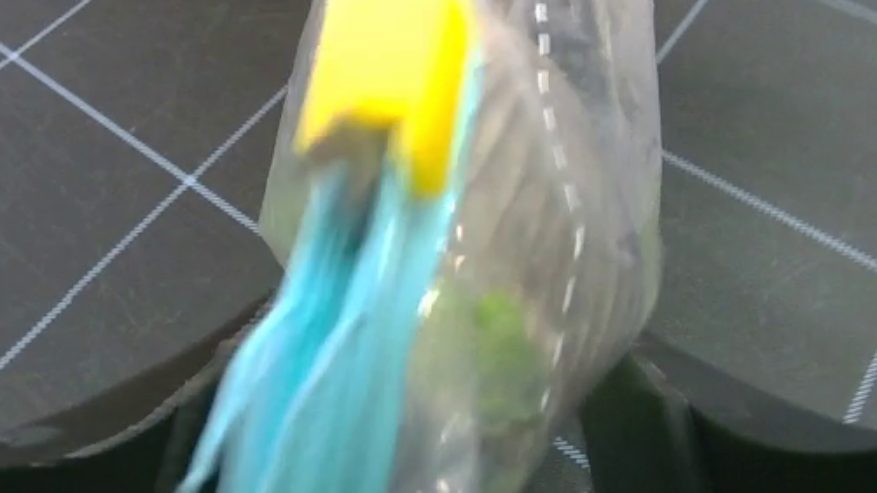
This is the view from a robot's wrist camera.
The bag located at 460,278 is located 65 millimeters from the end effector's fingertips.
